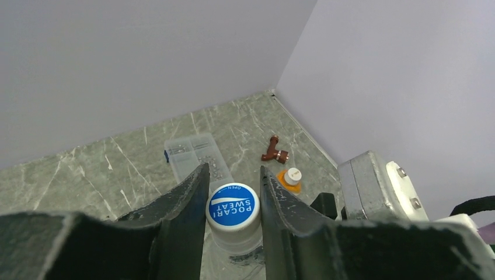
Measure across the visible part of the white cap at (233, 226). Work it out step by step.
Physical span: about 3.9 cm
Endpoints: (230, 183), (236, 254)
Span in the image = sqrt((236 - 230)^2 + (254 - 183)^2) = 71 px
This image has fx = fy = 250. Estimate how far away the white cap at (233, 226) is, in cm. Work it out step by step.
Depth = focal length * physical span / span in the image = 250 * 3.9 / 71 = 13.7 cm
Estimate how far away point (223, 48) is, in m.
0.681
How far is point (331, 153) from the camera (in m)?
0.903
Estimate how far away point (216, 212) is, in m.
0.126
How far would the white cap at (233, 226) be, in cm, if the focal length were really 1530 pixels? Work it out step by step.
Depth = focal length * physical span / span in the image = 1530 * 3.9 / 71 = 84.0 cm
